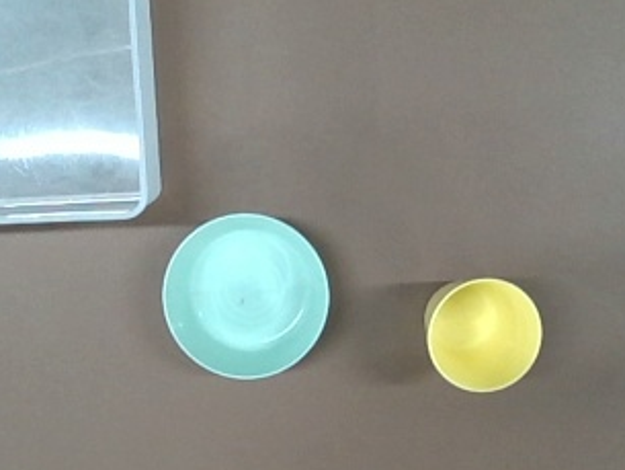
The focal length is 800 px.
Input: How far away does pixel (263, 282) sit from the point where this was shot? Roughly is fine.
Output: 611 millimetres
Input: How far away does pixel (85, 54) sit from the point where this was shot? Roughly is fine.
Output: 603 millimetres
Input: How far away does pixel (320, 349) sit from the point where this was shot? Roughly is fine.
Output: 614 millimetres
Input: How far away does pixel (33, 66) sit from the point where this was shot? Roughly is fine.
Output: 603 millimetres
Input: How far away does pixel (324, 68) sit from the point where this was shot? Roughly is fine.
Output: 603 millimetres
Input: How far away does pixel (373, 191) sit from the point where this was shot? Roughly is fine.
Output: 608 millimetres
